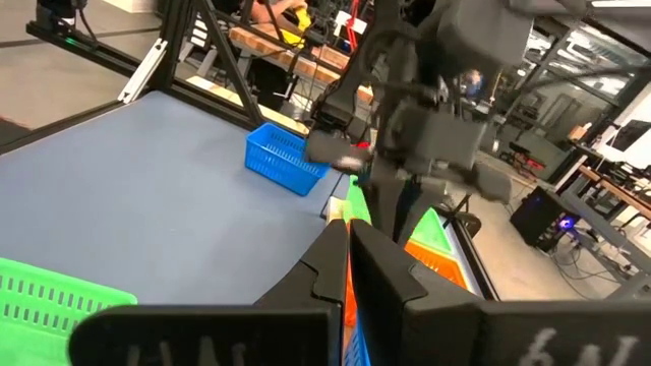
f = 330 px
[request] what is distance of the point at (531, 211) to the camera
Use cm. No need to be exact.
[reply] 279 cm.
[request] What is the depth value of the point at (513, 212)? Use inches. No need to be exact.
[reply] 122 in.
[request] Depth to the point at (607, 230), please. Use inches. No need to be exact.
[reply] 104 in.
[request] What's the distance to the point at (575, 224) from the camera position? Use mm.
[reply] 2665 mm.
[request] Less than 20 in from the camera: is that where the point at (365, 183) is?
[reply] Yes.
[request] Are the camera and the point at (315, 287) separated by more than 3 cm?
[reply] Yes.
